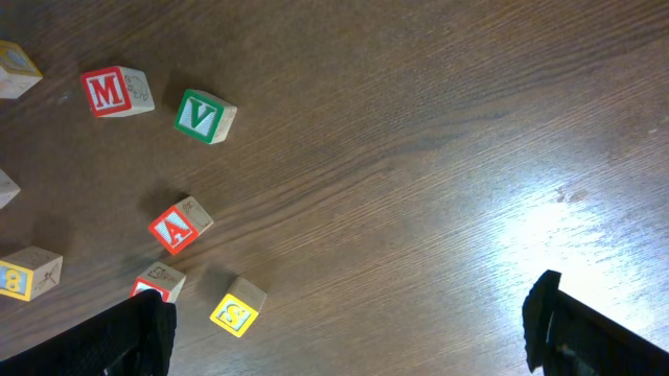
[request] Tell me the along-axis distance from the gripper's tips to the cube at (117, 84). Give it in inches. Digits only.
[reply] 6.8
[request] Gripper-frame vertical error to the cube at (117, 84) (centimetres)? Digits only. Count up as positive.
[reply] 3.9
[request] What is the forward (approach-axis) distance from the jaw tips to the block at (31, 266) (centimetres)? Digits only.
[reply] 15.1
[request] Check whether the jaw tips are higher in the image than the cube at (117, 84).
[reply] no
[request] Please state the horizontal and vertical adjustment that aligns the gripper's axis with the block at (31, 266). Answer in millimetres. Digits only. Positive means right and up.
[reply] -248, -103
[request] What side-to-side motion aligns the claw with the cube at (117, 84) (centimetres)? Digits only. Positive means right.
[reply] -15.1
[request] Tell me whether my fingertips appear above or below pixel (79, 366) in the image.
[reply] above
